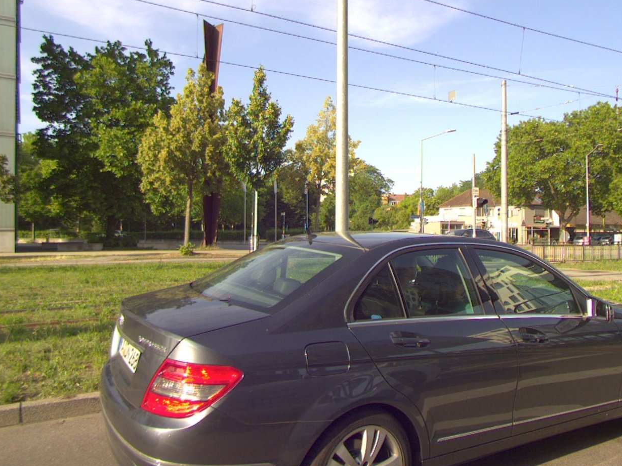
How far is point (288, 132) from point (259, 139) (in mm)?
1249

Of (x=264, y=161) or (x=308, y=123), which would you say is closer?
(x=264, y=161)

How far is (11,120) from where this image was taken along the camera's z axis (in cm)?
3184

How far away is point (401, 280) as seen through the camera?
12.7ft

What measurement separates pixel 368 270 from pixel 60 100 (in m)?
41.3

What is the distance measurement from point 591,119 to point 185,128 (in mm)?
49140

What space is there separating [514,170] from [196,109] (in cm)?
4148

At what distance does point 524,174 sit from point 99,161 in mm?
45349

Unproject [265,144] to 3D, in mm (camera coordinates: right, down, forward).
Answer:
(-1554, -2927, 16998)

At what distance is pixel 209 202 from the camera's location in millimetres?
41099

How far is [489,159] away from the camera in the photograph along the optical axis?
63.1 meters

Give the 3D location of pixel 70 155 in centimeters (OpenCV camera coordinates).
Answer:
(-1724, -535, 3533)

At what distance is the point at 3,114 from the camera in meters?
31.6

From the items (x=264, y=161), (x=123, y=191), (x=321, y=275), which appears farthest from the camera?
(x=123, y=191)

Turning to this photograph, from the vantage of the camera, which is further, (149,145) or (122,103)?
(122,103)

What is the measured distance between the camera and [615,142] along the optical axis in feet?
186

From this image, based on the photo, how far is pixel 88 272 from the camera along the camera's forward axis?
545 inches

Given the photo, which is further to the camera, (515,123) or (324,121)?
(515,123)

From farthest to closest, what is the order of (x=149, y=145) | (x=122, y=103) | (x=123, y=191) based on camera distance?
1. (x=123, y=191)
2. (x=122, y=103)
3. (x=149, y=145)

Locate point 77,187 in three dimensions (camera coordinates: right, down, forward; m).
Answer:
(-16.62, -3.11, 35.13)

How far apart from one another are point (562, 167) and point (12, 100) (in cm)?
5348

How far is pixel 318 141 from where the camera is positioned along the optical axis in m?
35.9

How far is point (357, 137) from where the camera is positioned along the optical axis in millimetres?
36162
